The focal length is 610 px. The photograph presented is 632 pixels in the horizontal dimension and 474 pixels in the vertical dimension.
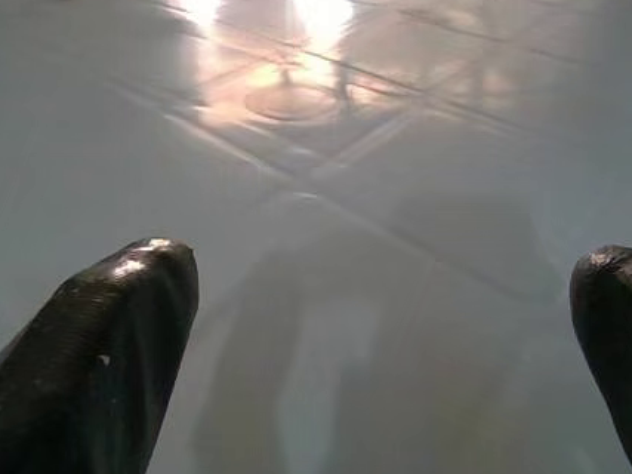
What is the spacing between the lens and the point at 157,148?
0.26m

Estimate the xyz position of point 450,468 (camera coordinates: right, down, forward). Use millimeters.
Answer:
(29, 50, 130)

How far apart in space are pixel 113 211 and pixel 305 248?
0.07 m

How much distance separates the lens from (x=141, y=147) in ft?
0.87

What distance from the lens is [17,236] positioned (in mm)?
210

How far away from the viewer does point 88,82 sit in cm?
33.5

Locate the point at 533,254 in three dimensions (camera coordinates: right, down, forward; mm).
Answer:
(71, 6, 193)

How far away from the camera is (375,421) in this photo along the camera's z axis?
142mm

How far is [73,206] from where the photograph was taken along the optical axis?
0.737 feet

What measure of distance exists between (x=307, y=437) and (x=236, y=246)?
0.08 meters

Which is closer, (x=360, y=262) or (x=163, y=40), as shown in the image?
(x=360, y=262)

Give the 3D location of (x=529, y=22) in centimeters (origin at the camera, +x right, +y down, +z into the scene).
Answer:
(15.1, -15.2, 42.0)

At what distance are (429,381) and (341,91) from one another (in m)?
0.20

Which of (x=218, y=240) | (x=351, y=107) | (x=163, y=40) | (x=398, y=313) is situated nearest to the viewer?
(x=398, y=313)

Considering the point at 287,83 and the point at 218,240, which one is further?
the point at 287,83

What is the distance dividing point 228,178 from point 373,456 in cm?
13.7

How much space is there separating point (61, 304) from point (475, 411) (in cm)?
10.3

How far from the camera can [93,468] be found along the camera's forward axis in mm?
65

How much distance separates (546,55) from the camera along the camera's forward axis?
358mm

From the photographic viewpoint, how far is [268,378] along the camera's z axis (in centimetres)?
15.4

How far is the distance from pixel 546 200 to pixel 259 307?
0.12m

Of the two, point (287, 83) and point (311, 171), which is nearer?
point (311, 171)

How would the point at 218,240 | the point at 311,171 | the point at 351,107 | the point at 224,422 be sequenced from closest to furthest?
the point at 224,422 → the point at 218,240 → the point at 311,171 → the point at 351,107
